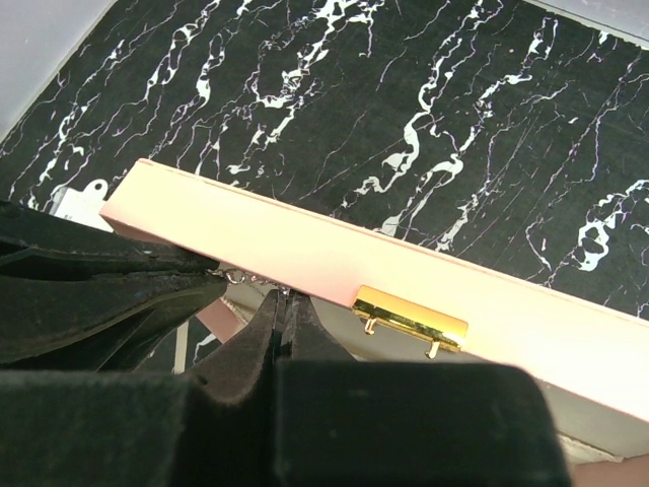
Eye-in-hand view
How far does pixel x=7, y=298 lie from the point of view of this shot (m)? Approximately 0.084m.
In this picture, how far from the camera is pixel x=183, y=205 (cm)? Looks like 15.9cm.
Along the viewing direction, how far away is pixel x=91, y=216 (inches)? Estimated at 17.1in.
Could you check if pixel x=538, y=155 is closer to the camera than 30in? Yes
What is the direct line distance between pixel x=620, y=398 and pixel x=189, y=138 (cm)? About 41.9cm, straight-line.
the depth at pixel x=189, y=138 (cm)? Pixel x=189, y=138 sits about 44.3cm away.
